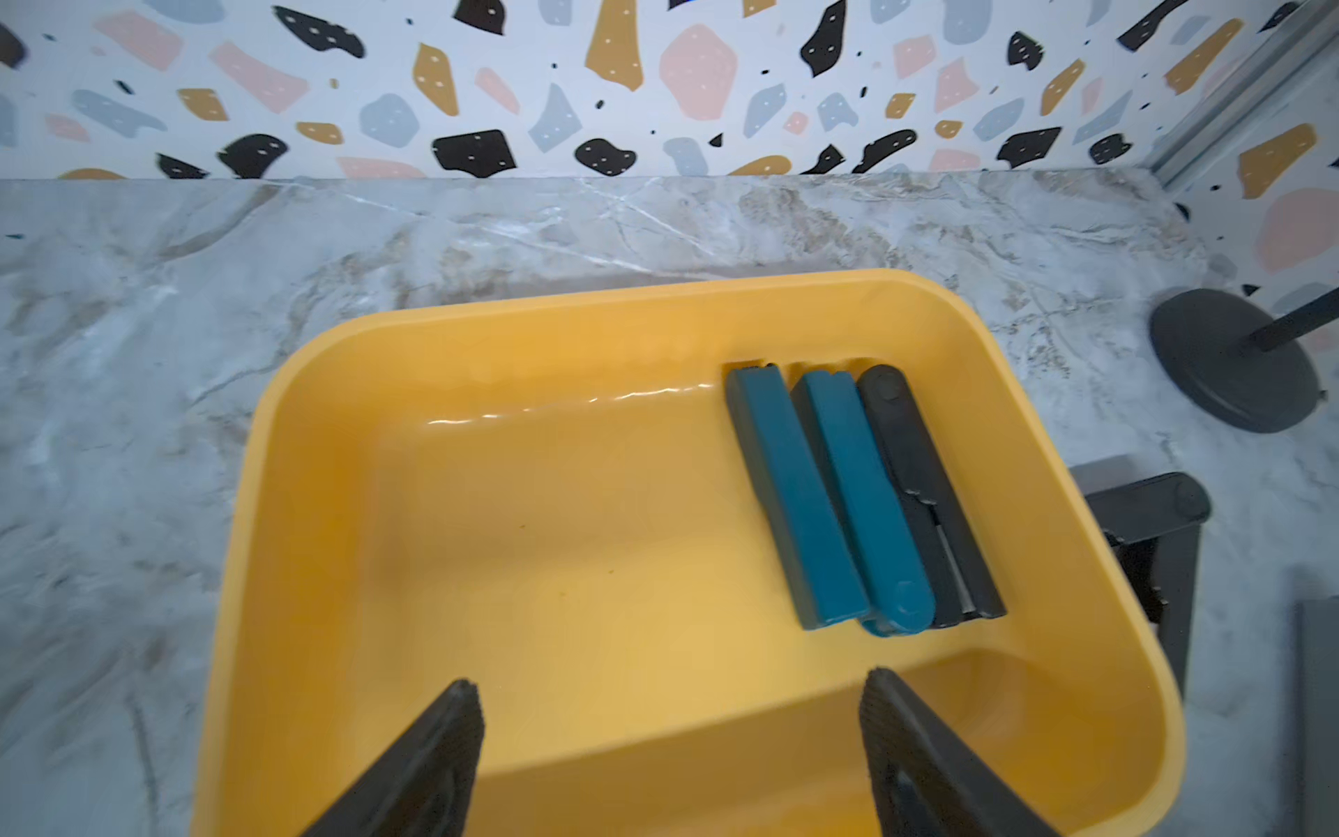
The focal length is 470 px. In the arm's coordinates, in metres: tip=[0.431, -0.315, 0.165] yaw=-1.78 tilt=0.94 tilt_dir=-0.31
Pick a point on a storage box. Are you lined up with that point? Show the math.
Storage box: pixel (580, 312)
Spot straight below the gripper: (619, 695)
Error right in the picture ≈ -0.029 m
Error up in the picture ≈ 0.152 m
Picture right, in the arm's axes = (cos(yaw), sin(yaw)) = (cos(-1.78), sin(-1.78)) = (-0.208, -0.978)
Picture up, in the arm's axes = (-sin(yaw), cos(yaw)) = (0.978, -0.208)
Move = error right × picture right + error up × picture up = -0.029 × (-0.208, -0.978) + 0.152 × (0.978, -0.208) = (0.155, -0.003) m
New position = tip + move = (0.431, -0.315) + (0.155, -0.003) = (0.586, -0.318) m
Length of the move = √(0.155² + (-0.003)²) = 0.155 m
Lined up (within 0.02 m)? 0.155 ≥ 0.02, so no
